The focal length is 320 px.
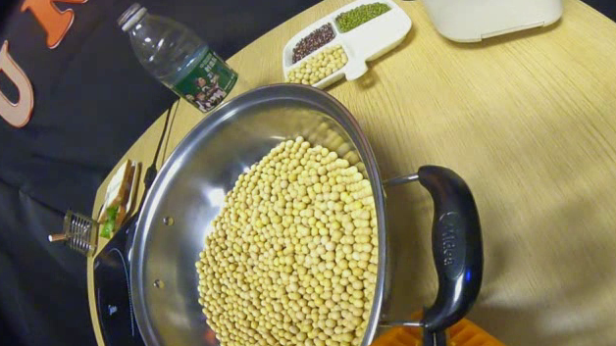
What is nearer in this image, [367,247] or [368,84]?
[367,247]

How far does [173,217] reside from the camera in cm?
29.6

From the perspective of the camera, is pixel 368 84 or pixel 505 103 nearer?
pixel 505 103

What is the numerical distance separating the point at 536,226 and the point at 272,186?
200mm

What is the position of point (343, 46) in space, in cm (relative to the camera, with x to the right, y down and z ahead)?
(2.7, -14.5, 29.6)

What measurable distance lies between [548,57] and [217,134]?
11.46 inches

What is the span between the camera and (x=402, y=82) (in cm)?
24.0

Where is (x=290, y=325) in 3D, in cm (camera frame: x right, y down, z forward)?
(-2.1, 11.7, 19.5)

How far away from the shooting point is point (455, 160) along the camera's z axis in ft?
0.59

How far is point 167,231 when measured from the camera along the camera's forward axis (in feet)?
0.96

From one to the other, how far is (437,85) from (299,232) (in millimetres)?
163

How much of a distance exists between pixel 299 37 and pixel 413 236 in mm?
327

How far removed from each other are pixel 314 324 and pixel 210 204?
0.17m

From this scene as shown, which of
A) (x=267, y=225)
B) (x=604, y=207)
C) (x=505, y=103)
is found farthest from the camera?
(x=267, y=225)

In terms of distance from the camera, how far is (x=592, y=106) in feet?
0.43

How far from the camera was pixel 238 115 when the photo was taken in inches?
10.60

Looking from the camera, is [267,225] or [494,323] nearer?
[494,323]

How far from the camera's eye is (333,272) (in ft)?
0.64

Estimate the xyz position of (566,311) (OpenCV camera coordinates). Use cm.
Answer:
(11.8, 8.1, 10.0)

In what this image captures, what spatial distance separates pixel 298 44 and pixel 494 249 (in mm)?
347

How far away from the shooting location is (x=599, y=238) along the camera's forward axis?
0.10 metres

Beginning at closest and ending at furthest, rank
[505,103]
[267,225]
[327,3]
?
[505,103] < [267,225] < [327,3]

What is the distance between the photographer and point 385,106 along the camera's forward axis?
237mm
